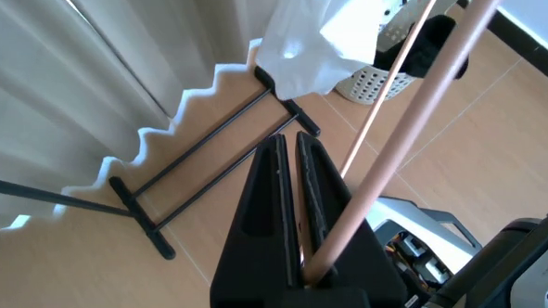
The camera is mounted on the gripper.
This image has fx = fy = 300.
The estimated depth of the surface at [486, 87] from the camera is 52.7 inches.
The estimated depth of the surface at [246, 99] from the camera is 52.2 inches.
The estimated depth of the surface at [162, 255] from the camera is 43.8 inches.
